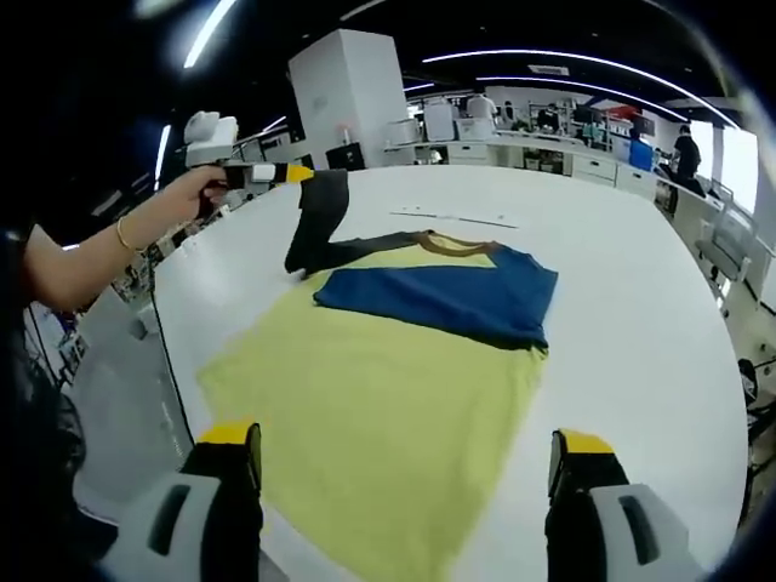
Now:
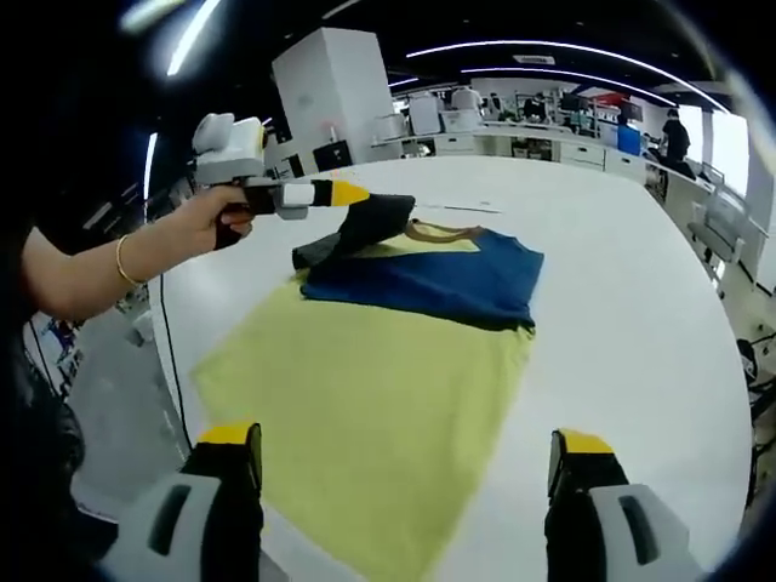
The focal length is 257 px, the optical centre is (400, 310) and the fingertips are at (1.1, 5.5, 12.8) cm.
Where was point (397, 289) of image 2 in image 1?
[413, 302]
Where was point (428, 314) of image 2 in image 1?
[443, 330]
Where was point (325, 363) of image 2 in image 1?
[337, 372]
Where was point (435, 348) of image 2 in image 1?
[450, 365]
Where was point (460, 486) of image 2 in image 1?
[470, 500]
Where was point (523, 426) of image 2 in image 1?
[533, 444]
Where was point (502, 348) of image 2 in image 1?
[516, 368]
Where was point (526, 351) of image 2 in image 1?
[539, 371]
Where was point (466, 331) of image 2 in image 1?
[480, 349]
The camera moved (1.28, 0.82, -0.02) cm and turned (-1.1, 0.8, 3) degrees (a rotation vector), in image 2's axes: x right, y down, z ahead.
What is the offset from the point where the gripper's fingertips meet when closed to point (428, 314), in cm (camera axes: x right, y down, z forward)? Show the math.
In image 1: (443, 330)
Lens distortion: small
Corrected for the turn = (443, 330) rotated by (1.1, -0.8, -3) degrees = (440, 323)
Parallax in x = 440 − 428 = 12 px
Pixels from centre = 440 − 400 = 40 px
Depth = (focal length × move right − pixels from centre × move ahead) / parallax = (257 × 1.28 − 40 × (-0.02)) / 12 = (328.96 − (-0.8)) / 12 = 329.76 / 12 = 27.5 cm
Right of the camera = (x − centre x) × depth / focal length = (428 − 400) × 27.5 / 257 = 3.0 cm
Down from the camera = (y − centre y) × depth / focal length = (314 − 310) × 27.5 / 257 = 0.4 cm
From the fingertips = (right, down, depth) − fingertips = (3.0, 0.4, 27.5) − (1.1, 5.5, 12.8) = (1.9, -5.1, 14.7) cm
Between the fingers? no
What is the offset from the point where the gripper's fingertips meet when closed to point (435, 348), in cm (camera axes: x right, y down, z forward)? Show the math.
In image 1: (450, 365)
Lens distortion: small
Corrected for the turn = (450, 365) rotated by (1.1, -0.8, -3) degrees = (449, 357)
Parallax in x = 449 − 435 = 14 px
Pixels from centre = 449 − 400 = 49 px
Depth = (focal length × move right − pixels from centre × move ahead) / parallax = (257 × 1.28 − 49 × (-0.02)) / 14 = (328.96 − (-0.98)) / 14 = 329.94 / 14 = 23.6 cm
Right of the camera = (x − centre x) × depth / focal length = (435 − 400) × 23.6 / 257 = 3.2 cm
Down from the camera = (y − centre y) × depth / focal length = (348 − 310) × 23.6 / 257 = 3.5 cm
From the fingertips = (right, down, depth) − fingertips = (3.2, 3.5, 23.6) − (1.1, 5.5, 12.8) = (2.1, -2.0, 10.8) cm
Between the fingers? no
